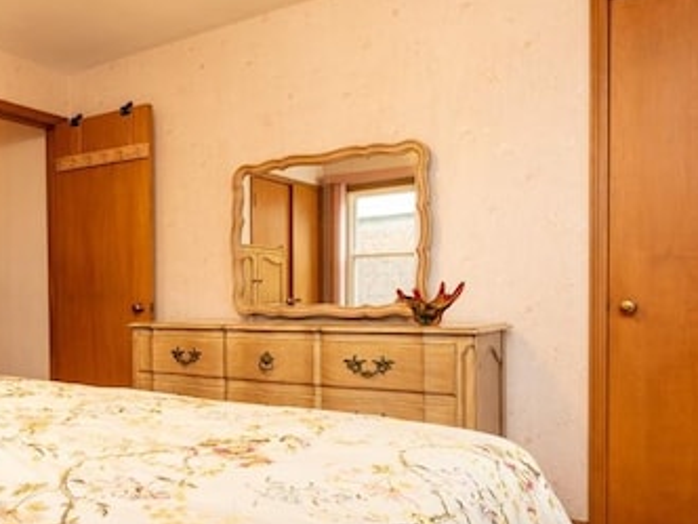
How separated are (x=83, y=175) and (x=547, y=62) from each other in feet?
8.34

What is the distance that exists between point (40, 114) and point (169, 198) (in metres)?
0.99

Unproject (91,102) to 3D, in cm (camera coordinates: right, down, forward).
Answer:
(-157, -98, 387)

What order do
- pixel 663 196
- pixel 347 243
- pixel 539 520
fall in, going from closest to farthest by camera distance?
pixel 539 520 → pixel 663 196 → pixel 347 243

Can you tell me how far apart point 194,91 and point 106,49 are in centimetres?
60

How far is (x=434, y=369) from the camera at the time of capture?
8.40 ft

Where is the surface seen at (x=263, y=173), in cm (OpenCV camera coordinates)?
(-44, -44, 334)

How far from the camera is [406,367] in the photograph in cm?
261

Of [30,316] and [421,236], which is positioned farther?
[30,316]

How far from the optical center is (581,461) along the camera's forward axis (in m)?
2.74

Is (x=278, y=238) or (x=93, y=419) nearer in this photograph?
(x=93, y=419)

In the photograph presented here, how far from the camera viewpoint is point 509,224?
2873 mm

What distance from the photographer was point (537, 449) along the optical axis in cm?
279

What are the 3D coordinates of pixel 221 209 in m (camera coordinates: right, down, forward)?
(-0.68, -0.28, 3.47)

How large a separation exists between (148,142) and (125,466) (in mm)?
2904

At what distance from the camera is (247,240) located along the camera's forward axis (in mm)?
3364

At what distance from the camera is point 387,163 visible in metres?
3.08

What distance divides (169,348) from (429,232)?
1311mm

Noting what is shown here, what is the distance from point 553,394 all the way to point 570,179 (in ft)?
2.71

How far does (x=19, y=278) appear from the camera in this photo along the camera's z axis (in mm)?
4094

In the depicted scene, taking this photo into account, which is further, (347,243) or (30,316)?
(30,316)

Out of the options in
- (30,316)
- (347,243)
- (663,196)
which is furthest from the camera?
(30,316)

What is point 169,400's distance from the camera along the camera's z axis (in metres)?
1.53
